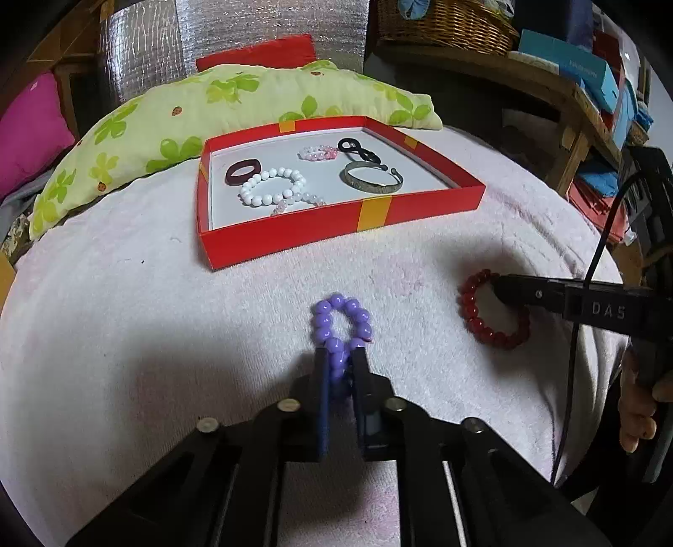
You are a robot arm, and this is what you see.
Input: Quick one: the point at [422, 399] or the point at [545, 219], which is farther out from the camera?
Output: The point at [545, 219].
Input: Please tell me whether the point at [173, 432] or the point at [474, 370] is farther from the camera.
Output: The point at [474, 370].
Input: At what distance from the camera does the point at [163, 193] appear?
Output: 26 cm.
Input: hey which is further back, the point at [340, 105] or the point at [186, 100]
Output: The point at [340, 105].
